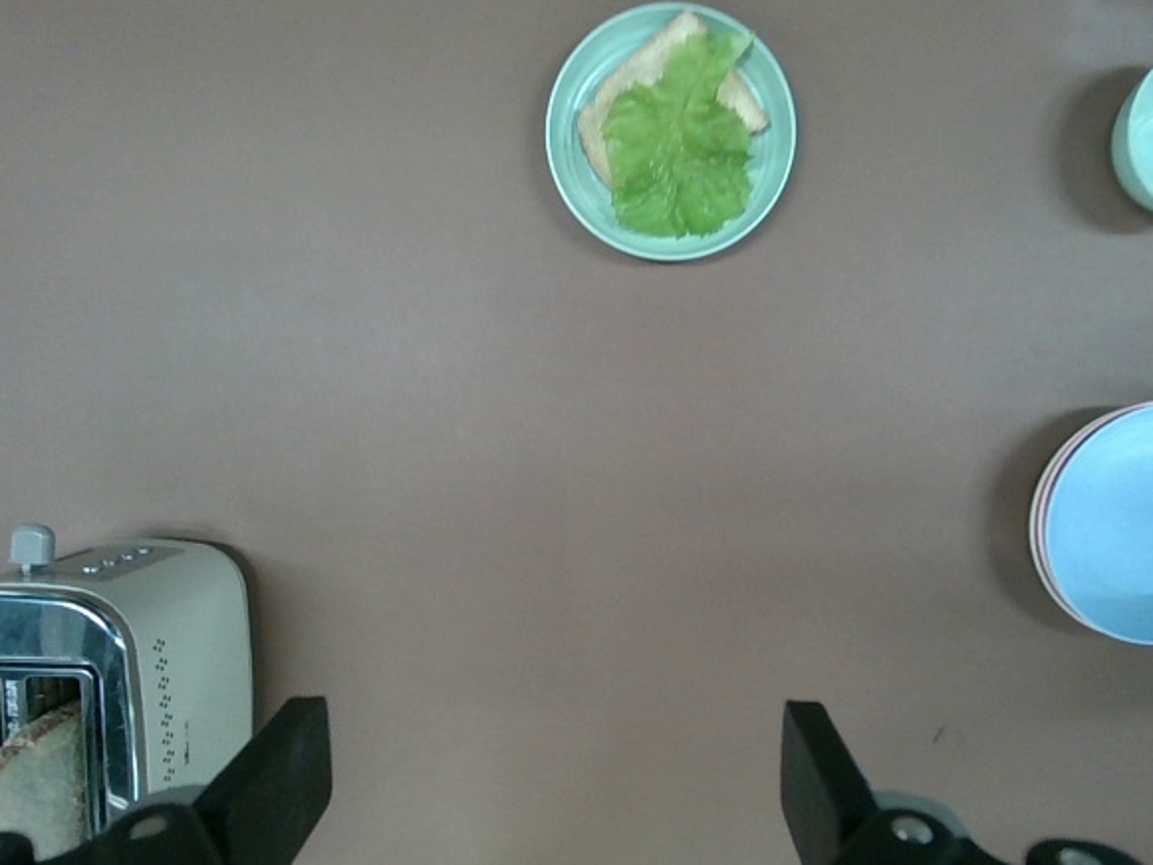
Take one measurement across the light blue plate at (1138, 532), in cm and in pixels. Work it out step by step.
Real size ~ 19.2 cm
Edge pixels: (1138, 409), (1138, 641)
Apparent size = 641 - 409 = 232 px
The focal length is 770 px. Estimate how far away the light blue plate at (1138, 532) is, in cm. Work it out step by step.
Depth = focal length * real size / apparent size = 770 * 19.2 / 232 = 63.7 cm
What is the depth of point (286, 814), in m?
0.131
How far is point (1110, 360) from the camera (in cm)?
64.5
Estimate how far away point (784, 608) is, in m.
0.662
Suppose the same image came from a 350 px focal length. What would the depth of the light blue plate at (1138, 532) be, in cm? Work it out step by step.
Depth = focal length * real size / apparent size = 350 * 19.2 / 232 = 29.0 cm
